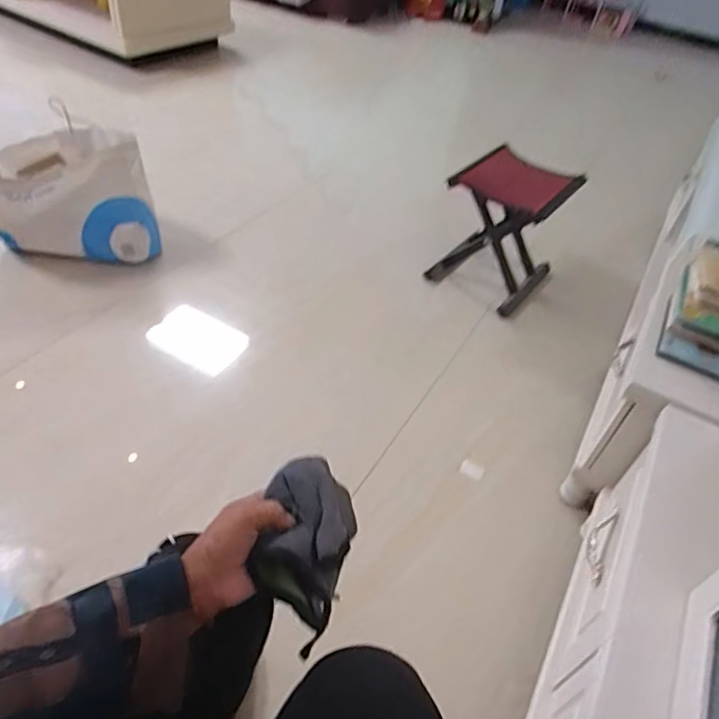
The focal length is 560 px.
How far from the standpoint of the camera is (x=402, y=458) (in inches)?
46.36

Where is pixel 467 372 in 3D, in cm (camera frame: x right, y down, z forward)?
(26.9, 3.2, 139.1)

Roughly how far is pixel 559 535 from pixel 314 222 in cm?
120.5

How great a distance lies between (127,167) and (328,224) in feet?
2.086

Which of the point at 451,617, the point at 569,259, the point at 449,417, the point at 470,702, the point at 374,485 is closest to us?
the point at 470,702

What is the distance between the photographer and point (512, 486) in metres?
1.184

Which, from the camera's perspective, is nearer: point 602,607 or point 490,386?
point 602,607

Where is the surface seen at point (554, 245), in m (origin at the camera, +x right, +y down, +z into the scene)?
(0.647, -0.378, 1.847)

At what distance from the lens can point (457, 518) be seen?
1.095 meters

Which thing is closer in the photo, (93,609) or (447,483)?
(93,609)

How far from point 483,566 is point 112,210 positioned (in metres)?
1.267

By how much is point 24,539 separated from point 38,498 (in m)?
0.094

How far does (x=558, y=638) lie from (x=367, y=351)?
806 mm

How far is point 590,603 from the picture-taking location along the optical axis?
0.792 metres

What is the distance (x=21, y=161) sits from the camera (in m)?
1.647

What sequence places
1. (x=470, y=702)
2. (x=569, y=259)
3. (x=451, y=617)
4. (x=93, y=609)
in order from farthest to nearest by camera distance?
(x=569, y=259) → (x=451, y=617) → (x=470, y=702) → (x=93, y=609)

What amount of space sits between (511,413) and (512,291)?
1.539ft

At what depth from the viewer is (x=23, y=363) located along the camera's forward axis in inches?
50.85

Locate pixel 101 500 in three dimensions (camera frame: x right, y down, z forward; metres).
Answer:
(-0.477, 0.261, 1.030)

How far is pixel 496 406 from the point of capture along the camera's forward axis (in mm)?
1323

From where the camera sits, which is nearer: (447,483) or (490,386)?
(447,483)

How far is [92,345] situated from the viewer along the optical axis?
1.354 meters

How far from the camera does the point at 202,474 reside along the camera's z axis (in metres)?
1.134
